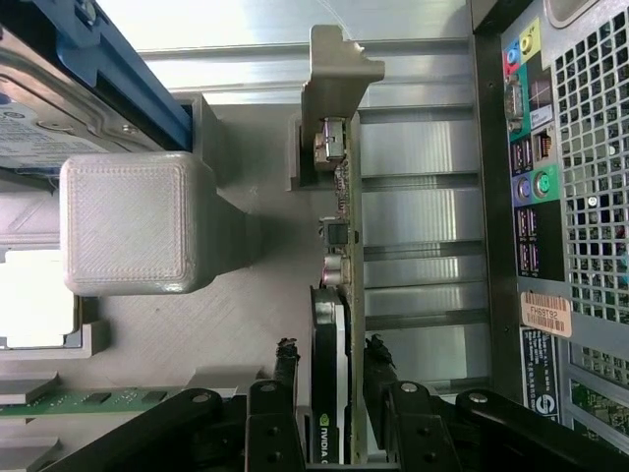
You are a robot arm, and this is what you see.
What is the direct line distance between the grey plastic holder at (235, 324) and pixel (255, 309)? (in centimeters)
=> ~1.4 cm
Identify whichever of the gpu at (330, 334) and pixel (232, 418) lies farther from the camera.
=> the gpu at (330, 334)
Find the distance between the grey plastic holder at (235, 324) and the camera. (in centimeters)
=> ~21.4 cm
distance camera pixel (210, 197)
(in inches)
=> ~3.3 in
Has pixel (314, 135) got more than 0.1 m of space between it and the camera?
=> yes
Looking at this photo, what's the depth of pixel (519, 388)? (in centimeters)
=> ~20.7 cm
